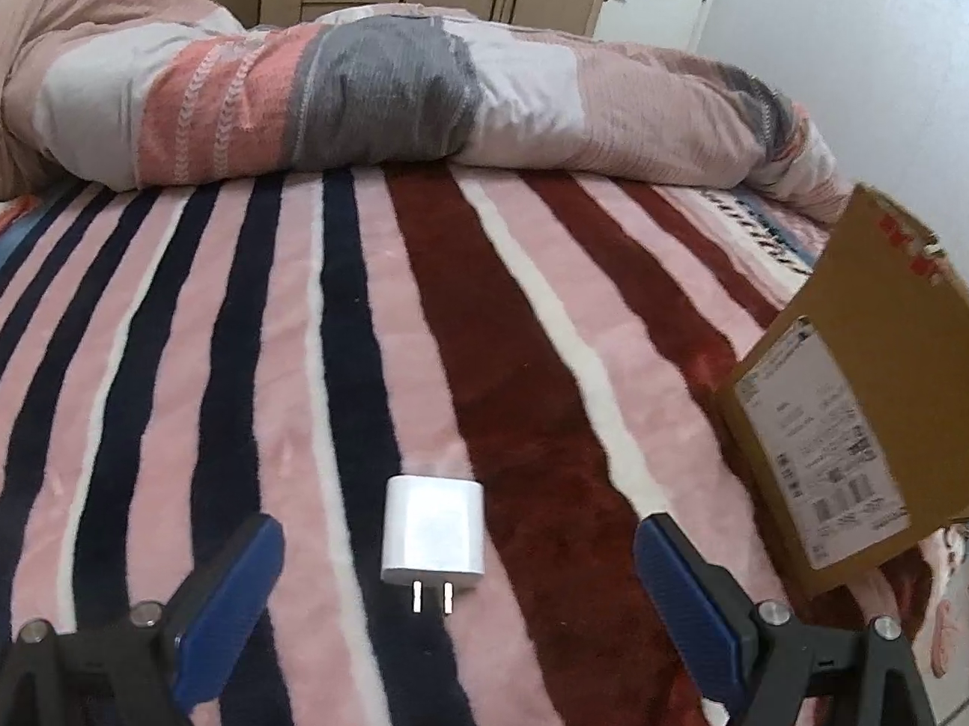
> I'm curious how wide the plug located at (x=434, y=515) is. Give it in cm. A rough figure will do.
~4 centimetres
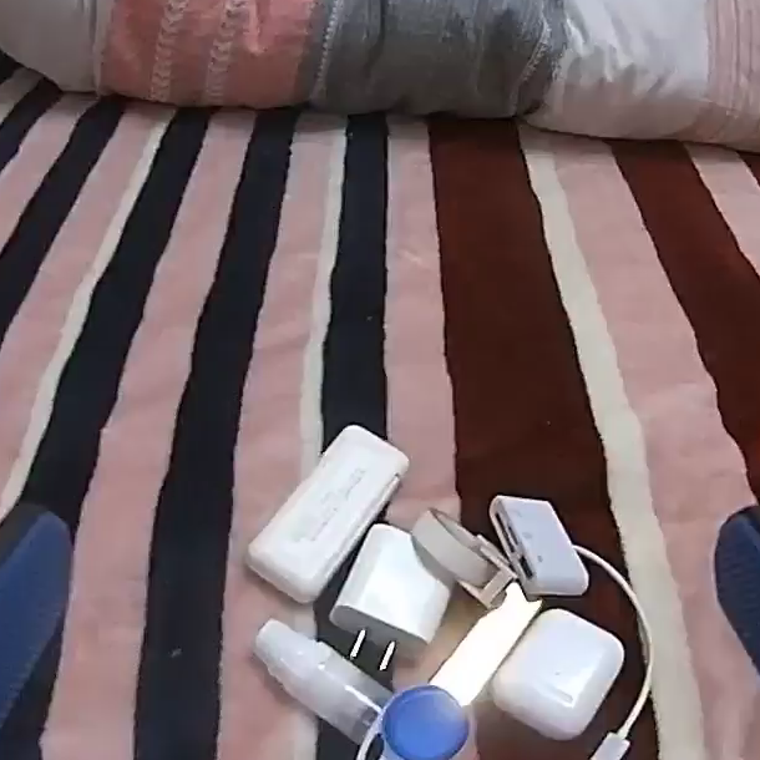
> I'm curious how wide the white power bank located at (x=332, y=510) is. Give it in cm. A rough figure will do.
~4 centimetres
